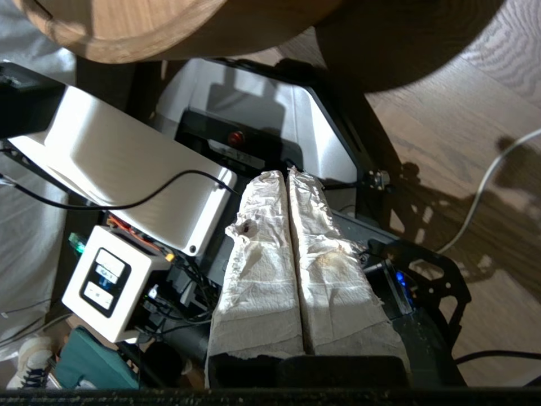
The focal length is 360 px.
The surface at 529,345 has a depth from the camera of 30.5 inches.
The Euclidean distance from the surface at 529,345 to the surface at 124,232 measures 32.9 inches.
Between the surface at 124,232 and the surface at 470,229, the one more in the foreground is the surface at 124,232.
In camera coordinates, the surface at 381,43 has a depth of 28.2 inches.
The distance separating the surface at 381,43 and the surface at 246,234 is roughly 28.9 inches.
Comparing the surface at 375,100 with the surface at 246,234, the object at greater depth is the surface at 375,100.
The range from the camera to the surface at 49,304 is 52.6 inches.
